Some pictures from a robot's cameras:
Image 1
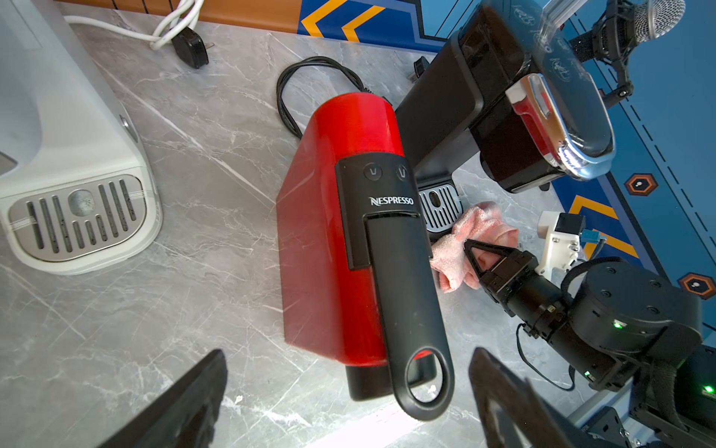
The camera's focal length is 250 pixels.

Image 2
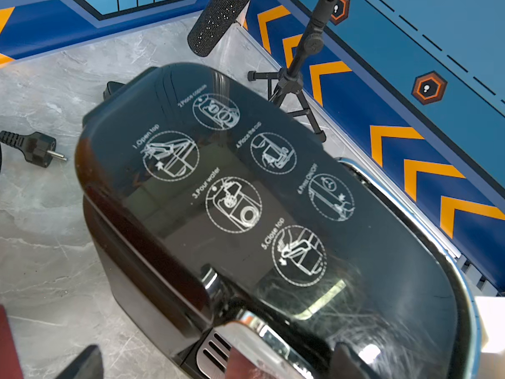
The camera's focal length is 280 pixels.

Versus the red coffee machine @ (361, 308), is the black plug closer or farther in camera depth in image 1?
farther
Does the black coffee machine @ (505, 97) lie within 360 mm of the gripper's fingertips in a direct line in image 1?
yep
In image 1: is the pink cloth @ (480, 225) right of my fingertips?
yep
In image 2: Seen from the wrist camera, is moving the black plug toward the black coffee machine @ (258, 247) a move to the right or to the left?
right
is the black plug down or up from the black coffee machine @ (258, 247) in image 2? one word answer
up
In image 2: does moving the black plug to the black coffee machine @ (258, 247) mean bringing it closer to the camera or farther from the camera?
closer
